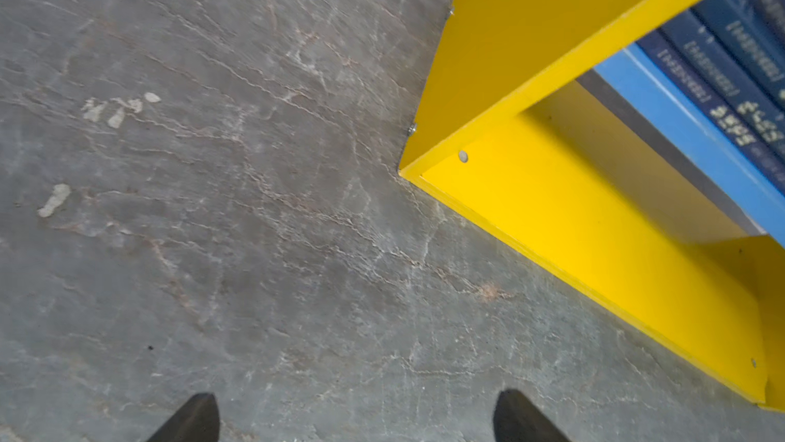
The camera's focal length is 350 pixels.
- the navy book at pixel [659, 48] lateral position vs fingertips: 0.12 m to the right
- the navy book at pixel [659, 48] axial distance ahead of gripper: 0.08 m
